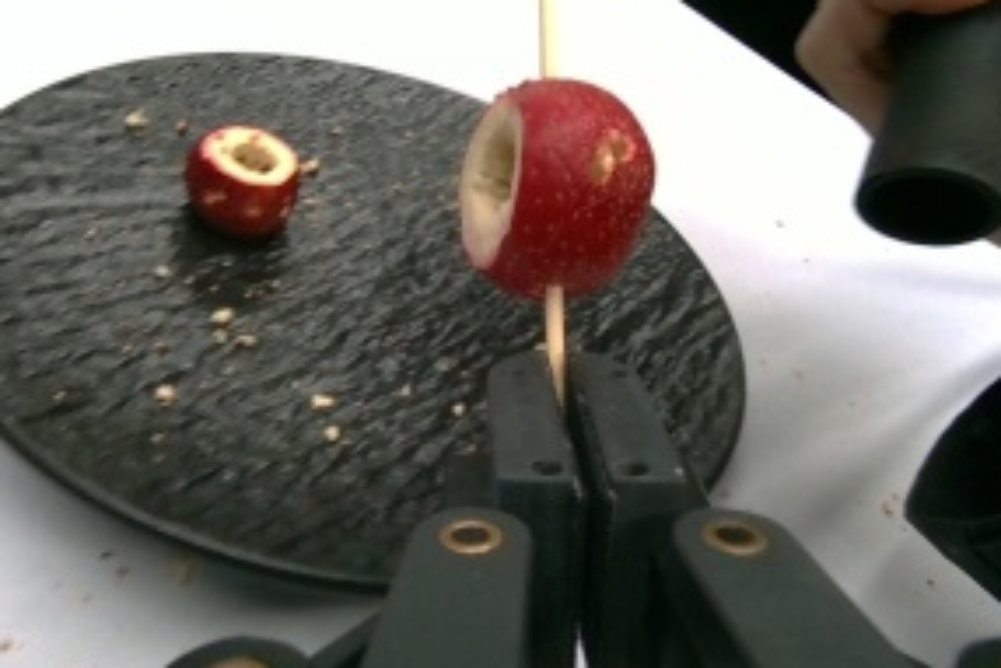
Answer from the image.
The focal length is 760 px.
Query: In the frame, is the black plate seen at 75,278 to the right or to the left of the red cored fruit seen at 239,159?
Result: Left
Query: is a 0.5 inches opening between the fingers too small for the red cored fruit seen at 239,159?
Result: Yes
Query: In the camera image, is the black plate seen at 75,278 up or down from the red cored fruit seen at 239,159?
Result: Down
